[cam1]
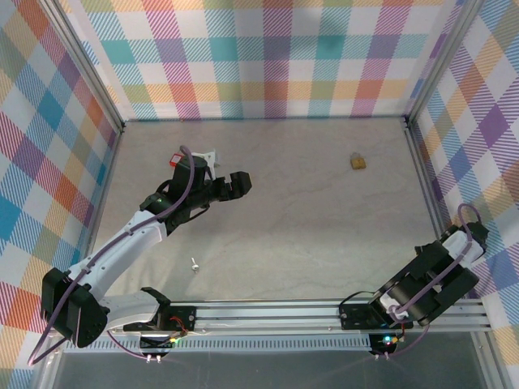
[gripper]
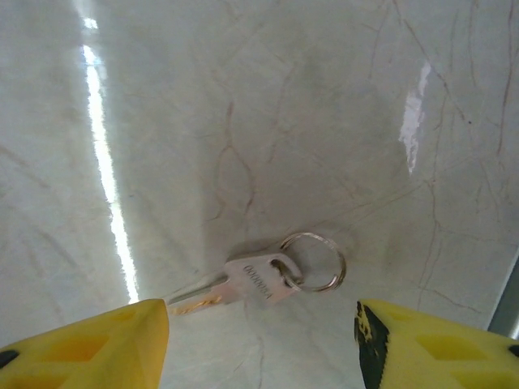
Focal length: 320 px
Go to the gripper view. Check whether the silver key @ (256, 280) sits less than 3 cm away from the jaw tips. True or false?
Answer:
true
